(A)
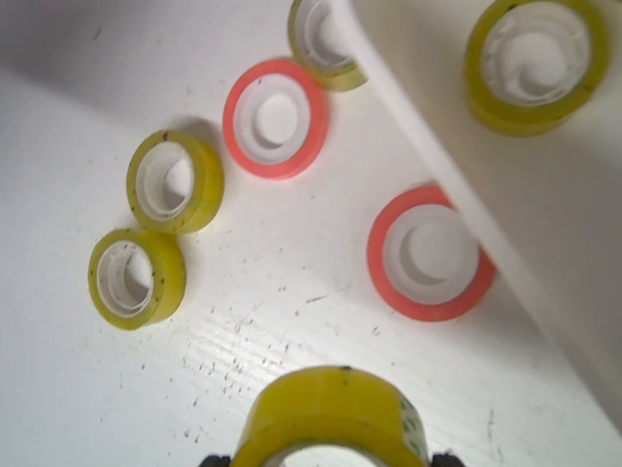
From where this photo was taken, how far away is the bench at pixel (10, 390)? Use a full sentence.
As far as I can tell, the bench at pixel (10, 390) is 0.254 m from the camera.
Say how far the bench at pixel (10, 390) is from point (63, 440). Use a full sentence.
The real-world distance between the bench at pixel (10, 390) and point (63, 440) is approximately 0.050 m.
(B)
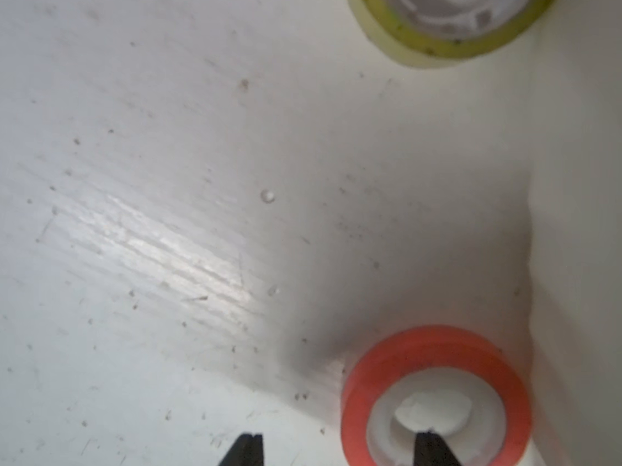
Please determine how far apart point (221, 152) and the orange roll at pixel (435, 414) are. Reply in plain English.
Straight-line distance, point (221, 152) to the orange roll at pixel (435, 414): 0.095 m.
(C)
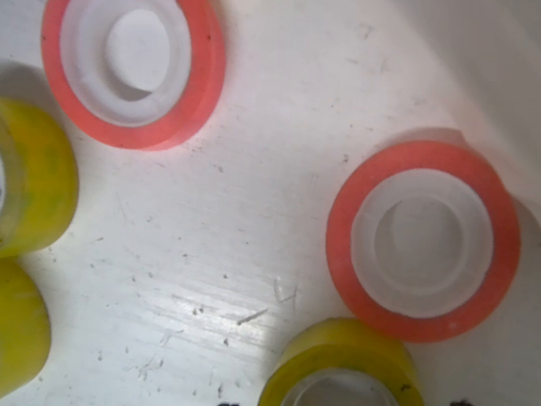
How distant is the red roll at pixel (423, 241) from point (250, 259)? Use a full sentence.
A string stretched from point (250, 259) to the red roll at pixel (423, 241) would measure 0.055 m.
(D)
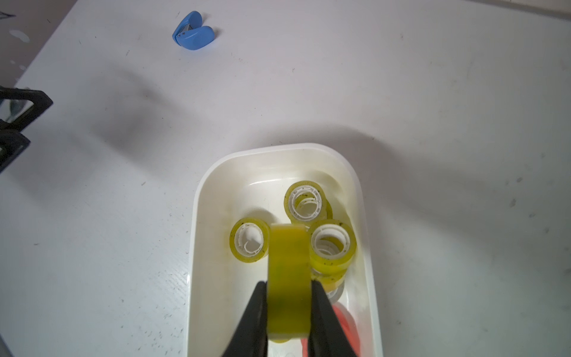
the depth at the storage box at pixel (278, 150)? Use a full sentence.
Looking through the camera, the storage box at pixel (278, 150) is about 0.202 m away.
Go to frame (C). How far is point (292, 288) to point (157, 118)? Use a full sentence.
Point (157, 118) lies at a distance from point (292, 288) of about 0.062 m.
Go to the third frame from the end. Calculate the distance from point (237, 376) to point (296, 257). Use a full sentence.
The 3D distance between point (237, 376) and point (296, 257) comes to 0.039 m.
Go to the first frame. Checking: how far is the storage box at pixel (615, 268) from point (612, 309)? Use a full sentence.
From the storage box at pixel (615, 268) to point (612, 309) it is 0.015 m.
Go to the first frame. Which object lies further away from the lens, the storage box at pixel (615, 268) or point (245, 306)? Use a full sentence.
Between the storage box at pixel (615, 268) and point (245, 306), the more distant from the lens is point (245, 306).
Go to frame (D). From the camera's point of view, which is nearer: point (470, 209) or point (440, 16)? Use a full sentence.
Depth-wise, of point (470, 209) and point (440, 16), the nearer is point (470, 209).
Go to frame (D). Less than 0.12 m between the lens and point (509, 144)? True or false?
false
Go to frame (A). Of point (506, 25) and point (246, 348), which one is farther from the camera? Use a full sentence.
Comparing point (246, 348) with point (506, 25), the object at greater depth is point (246, 348).
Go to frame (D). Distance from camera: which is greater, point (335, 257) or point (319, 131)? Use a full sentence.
Of point (335, 257) and point (319, 131), the one farther from the camera is point (319, 131).
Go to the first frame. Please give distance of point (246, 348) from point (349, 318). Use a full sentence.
The segment joining point (246, 348) and point (349, 318) has a length of 0.056 m.
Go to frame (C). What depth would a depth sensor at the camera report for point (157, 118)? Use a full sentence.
The camera depth at point (157, 118) is 0.107 m.
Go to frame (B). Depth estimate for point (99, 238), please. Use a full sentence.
As far as I can tell, point (99, 238) is 0.100 m from the camera.
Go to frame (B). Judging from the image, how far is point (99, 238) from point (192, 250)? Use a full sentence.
Measured point to point, point (99, 238) and point (192, 250) are 0.024 m apart.
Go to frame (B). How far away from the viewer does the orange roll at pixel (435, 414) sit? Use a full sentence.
The orange roll at pixel (435, 414) lies at roughly 0.111 m from the camera.
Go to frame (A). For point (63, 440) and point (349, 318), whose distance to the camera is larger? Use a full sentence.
Given point (63, 440) and point (349, 318), the farther one from the lens is point (63, 440).
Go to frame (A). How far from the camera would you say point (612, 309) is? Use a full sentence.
In camera coordinates, point (612, 309) has a depth of 0.148 m.
